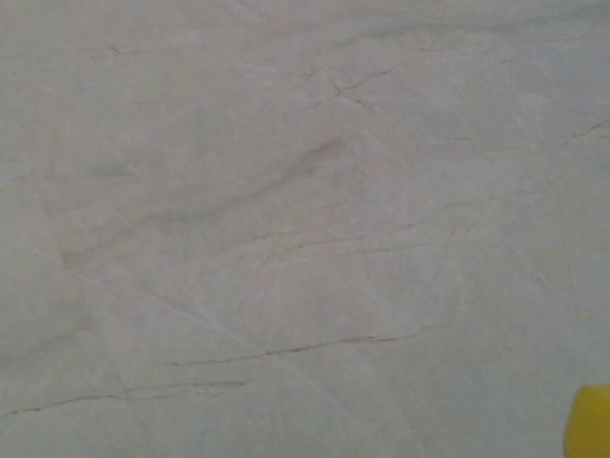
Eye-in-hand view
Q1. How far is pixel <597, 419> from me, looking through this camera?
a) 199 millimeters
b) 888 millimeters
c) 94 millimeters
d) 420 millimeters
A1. c)

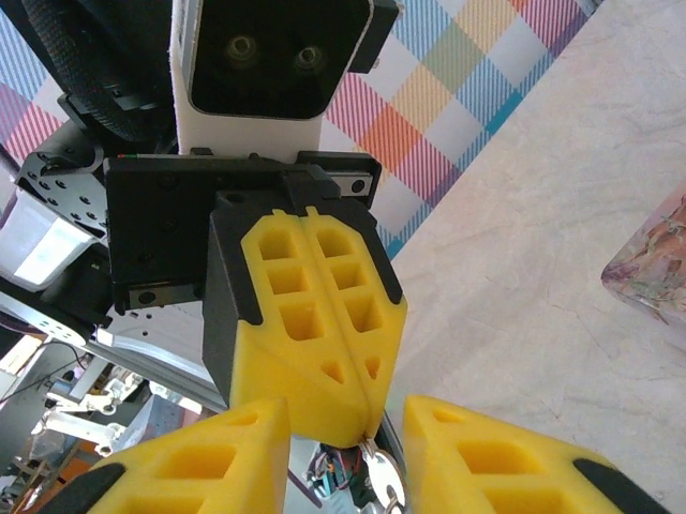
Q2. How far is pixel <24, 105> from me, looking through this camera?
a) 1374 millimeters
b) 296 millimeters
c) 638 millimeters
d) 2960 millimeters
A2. c)

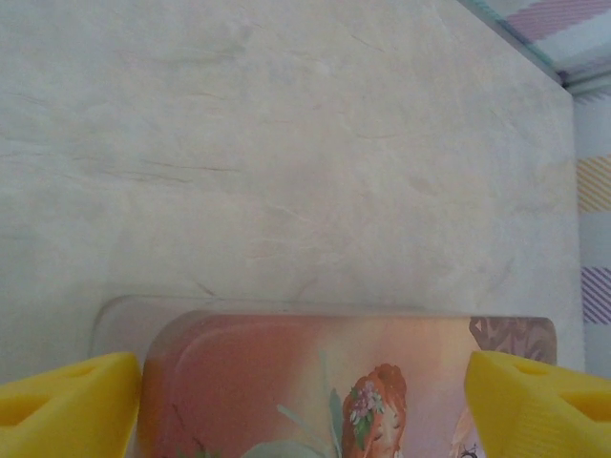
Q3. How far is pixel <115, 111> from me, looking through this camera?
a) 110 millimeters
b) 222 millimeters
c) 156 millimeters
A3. c)

